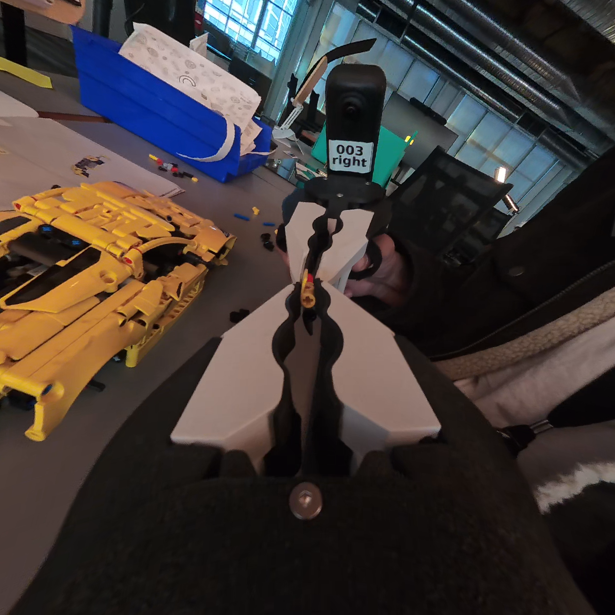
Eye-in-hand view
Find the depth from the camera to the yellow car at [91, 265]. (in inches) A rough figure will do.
Roughly 6 inches.
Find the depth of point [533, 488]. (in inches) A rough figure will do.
Roughly 8 inches.
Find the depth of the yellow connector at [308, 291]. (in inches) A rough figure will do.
Roughly 5 inches.
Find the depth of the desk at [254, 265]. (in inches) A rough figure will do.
Roughly 14 inches.
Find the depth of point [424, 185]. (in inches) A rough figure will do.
Roughly 50 inches.
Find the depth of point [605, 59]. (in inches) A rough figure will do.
Roughly 134 inches.
